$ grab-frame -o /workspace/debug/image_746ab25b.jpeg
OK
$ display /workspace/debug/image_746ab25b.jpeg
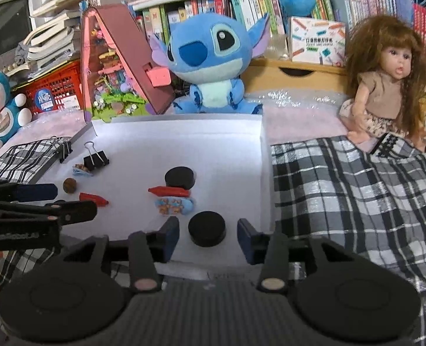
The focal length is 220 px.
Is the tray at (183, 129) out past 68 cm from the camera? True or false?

false

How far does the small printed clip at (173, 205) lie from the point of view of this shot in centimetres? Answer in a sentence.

It's roughly 20.8 cm from the lens.

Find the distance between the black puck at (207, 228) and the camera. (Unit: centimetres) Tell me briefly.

Somewhere near 18.6 cm.

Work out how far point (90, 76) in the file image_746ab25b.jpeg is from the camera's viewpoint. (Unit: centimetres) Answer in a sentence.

It's about 35.3 cm away.

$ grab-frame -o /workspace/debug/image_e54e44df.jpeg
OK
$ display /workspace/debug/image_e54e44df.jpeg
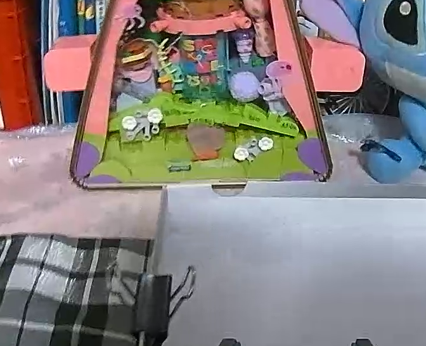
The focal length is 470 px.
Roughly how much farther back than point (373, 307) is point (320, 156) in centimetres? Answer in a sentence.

Depth difference is 10.2 cm.

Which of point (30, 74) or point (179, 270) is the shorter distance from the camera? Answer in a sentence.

Point (179, 270) sits closer.

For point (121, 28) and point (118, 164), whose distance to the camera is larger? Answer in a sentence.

Point (118, 164) is further.

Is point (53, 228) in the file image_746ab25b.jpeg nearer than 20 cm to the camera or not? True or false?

true

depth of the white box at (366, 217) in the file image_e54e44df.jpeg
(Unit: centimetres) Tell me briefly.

Close to 27.2 cm.

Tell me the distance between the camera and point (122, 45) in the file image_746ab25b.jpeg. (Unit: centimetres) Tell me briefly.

About 31.2 cm.

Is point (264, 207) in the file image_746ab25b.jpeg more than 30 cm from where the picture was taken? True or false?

false

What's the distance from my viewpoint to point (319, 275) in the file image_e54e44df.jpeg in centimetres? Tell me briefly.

Depth: 24.3 cm.

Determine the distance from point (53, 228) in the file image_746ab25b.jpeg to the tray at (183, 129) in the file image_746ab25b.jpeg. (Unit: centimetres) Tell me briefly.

About 23.8 cm.

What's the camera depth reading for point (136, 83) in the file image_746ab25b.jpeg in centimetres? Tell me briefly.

34.8 cm, roughly.

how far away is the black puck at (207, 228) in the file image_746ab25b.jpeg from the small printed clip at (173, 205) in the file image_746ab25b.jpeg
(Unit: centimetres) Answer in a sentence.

They're about 4.4 cm apart.

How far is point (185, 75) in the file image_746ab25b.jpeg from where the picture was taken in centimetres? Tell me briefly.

Close to 32.9 cm.

